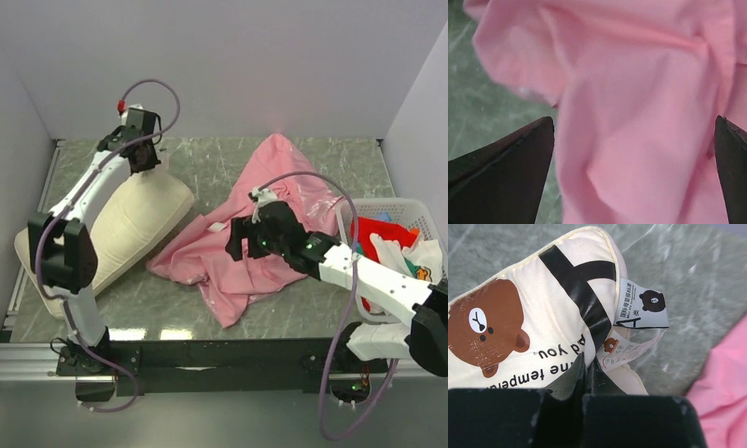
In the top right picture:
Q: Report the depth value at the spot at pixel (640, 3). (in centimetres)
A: 21.7 cm.
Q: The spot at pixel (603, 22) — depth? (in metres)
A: 0.239 m.
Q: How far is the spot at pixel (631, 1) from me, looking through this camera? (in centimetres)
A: 21.9 cm.
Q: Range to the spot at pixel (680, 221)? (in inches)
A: 9.4 in.
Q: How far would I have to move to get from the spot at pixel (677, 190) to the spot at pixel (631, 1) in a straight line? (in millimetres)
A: 139 mm.
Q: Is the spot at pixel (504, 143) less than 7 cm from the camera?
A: No.
